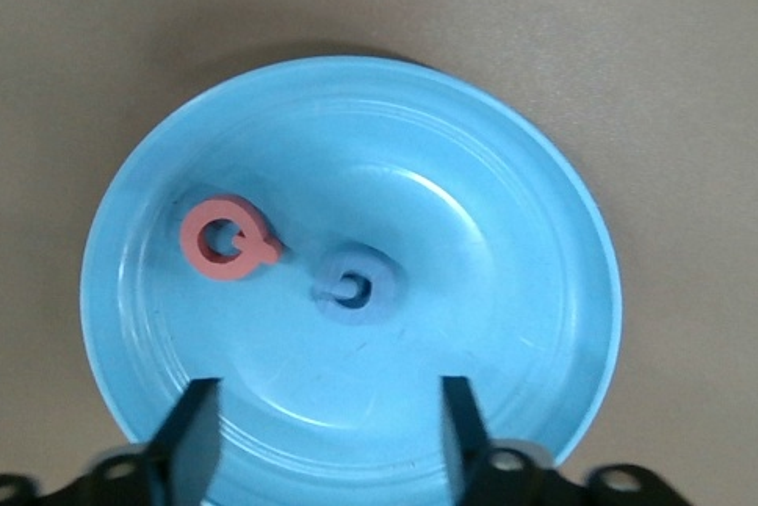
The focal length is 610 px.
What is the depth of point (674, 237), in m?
0.23
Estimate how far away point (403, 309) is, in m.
0.24
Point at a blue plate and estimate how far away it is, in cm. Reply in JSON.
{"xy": [387, 173], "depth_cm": 22.5}
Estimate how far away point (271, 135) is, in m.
0.22
